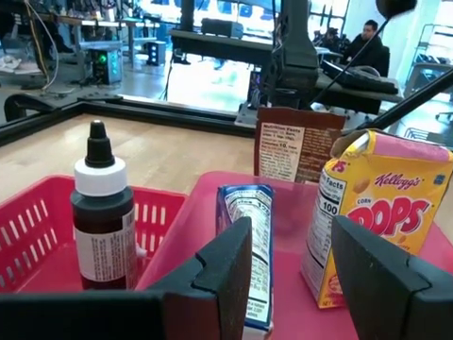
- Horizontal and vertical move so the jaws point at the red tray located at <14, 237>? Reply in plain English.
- About 17.4cm to the left and 5.3cm down.
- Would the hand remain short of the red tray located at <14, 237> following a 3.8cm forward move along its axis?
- Yes.
